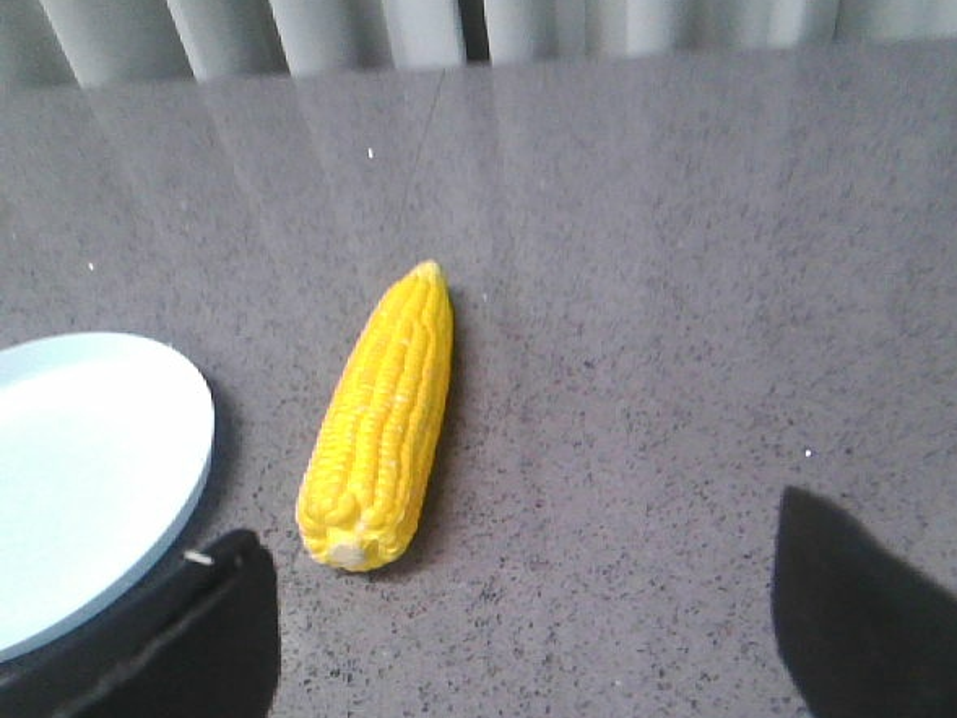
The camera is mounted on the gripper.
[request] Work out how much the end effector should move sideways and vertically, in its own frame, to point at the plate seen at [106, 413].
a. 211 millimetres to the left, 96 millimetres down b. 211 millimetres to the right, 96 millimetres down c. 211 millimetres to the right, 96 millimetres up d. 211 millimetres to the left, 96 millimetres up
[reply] a
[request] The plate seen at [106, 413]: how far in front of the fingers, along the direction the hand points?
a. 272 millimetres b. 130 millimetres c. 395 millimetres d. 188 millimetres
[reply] a
